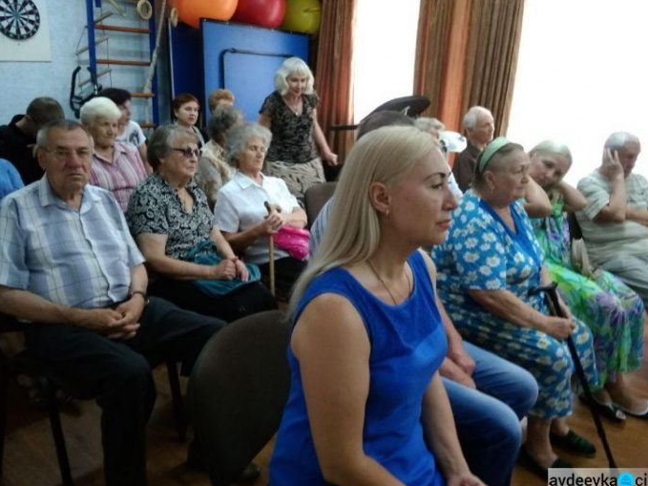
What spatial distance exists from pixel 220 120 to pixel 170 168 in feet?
3.69

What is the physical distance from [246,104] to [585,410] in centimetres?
404

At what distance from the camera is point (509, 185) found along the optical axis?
183 cm

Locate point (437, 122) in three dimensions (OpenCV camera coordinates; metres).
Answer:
(0.66, -0.70, 3.09)

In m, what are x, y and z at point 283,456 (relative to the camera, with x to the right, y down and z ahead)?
(-0.07, 0.40, 0.99)

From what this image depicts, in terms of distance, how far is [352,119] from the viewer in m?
5.45

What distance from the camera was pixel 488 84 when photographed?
4464mm

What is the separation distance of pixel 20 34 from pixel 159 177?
9.96ft

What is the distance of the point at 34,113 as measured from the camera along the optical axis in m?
3.00

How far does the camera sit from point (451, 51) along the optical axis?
183 inches

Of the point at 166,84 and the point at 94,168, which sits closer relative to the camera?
the point at 94,168

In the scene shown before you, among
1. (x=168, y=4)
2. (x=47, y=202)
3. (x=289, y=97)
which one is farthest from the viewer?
(x=168, y=4)

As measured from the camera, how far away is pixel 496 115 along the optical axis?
442 centimetres

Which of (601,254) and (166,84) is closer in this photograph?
(601,254)

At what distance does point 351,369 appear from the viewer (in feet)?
2.84

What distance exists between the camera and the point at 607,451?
1929 mm

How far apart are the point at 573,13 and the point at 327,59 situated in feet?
7.67

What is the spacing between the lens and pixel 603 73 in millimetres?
3980

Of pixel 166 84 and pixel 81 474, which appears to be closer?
pixel 81 474

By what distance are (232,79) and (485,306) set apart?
13.0 ft

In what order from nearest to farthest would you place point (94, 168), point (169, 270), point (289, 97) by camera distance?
1. point (169, 270)
2. point (94, 168)
3. point (289, 97)

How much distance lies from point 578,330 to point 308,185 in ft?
6.98

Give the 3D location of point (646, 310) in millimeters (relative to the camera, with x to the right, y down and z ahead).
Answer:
(1591, 334, 2632)
